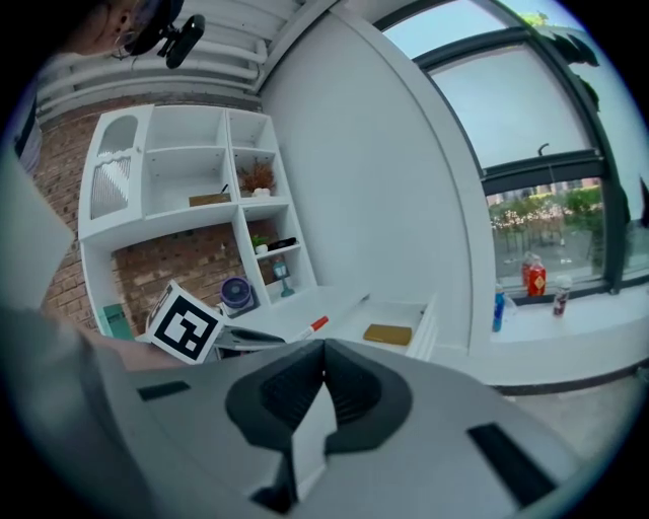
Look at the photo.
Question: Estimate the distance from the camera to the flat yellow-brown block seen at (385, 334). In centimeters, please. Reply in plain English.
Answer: Estimated at 43.8 cm.

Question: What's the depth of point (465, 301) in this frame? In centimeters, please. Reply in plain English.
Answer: Somewhere near 48.1 cm.

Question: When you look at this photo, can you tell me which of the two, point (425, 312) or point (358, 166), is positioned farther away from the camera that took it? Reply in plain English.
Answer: Point (358, 166) is further.

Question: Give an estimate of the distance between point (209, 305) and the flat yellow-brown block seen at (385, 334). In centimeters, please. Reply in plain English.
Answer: Close to 88.8 cm.

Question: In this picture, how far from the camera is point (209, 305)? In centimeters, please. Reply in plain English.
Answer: Around 71.8 cm.

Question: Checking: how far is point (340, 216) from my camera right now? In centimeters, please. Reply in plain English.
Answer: Looks like 76.3 cm.

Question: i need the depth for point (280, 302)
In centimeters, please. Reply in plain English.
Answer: The depth is 69.4 cm.

